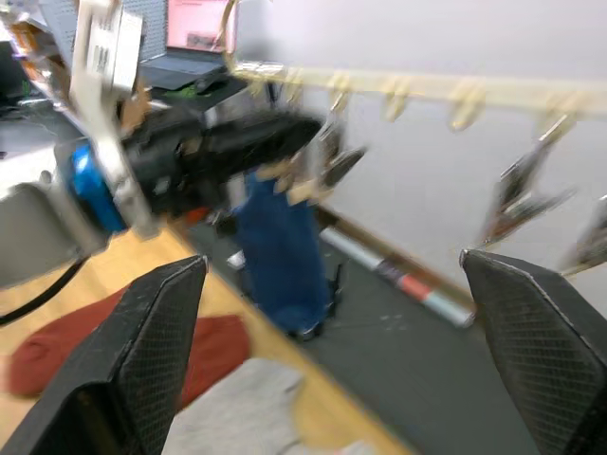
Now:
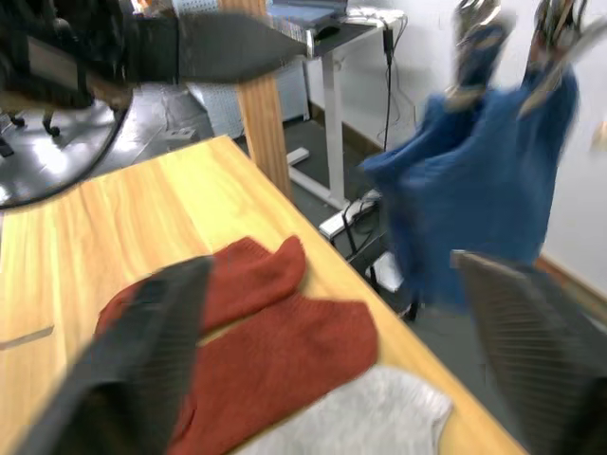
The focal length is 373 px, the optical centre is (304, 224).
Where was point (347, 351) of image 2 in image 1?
[227, 354]
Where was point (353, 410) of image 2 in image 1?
[233, 397]
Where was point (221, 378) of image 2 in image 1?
hidden
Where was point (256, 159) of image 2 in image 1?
hidden
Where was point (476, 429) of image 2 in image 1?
[322, 393]
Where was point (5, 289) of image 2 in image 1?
out of view
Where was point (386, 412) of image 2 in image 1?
[257, 393]
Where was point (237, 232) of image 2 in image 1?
[134, 273]
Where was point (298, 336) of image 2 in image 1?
hidden
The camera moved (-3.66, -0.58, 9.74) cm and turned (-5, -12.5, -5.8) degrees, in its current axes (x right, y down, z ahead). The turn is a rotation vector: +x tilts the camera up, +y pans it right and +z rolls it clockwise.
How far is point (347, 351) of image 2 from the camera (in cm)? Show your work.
Match in image 1: (227, 354)
Lens distortion: small
Without the rotation = (227, 354) rotated by (5, 12.5, 5.8) degrees = (300, 312)
Disparity in x = 300 − 347 = -47 px
Pixels from centre = 300 − 304 = -4 px
Depth = (focal length × move right − pixels from centre × move ahead) / disparity = (373 × (-3.66) − (-4) × 9.74) / (-47) = (-1365.18 − (-38.96)) / (-47) = -1326.22 / (-47) = 28.2 cm
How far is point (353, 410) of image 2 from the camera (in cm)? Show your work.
Match in image 1: (233, 397)
Lens distortion: small
Without the rotation = (233, 397) rotated by (5, 12.5, 5.8) degrees = (302, 352)
Disparity in y = 352 − 410 = -58 px
Pixels from centre = 352 − 224 = 128 px
Depth = (focal length × move down − pixels from centre × move ahead) / disparity = (373 × (-0.58) − 128 × 9.74) / (-58) = (-216.34 − 1246.72) / (-58) = -1463.06 / (-58) = 25.2 cm
